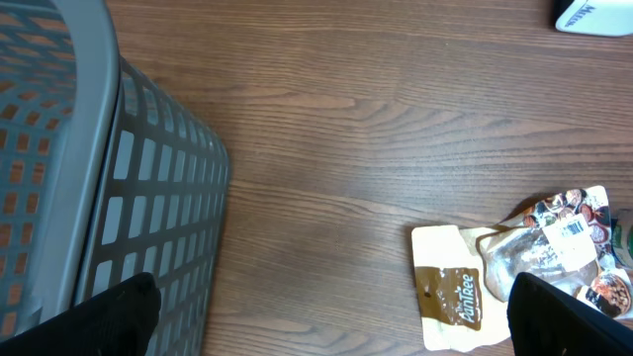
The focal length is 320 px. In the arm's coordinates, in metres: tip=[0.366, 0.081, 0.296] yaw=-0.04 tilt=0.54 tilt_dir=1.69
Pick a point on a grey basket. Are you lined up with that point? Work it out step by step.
Grey basket: pixel (122, 154)
Going straight down, the gripper lands at: (340, 225)
Offset right in the image ≈ -0.111 m
Offset up in the image ≈ 0.052 m
Image right, in the arm's axes = (cos(yaw), sin(yaw)) = (cos(-0.04), sin(-0.04)) = (0.999, -0.040)
Image up, in the arm's axes = (-sin(yaw), cos(yaw)) = (0.040, 0.999)
Move = offset right × image right + offset up × image up = -0.111 × (0.999, -0.040) + 0.052 × (0.040, 0.999) = (-0.109, 0.056) m
Goal = tip + move = (0.366, 0.081) + (-0.109, 0.056) = (0.257, 0.137) m
Length of the move = √((-0.109)² + 0.056²) = 0.123 m
Lined up (within 0.02 m)? 0.123 ≥ 0.02, so no
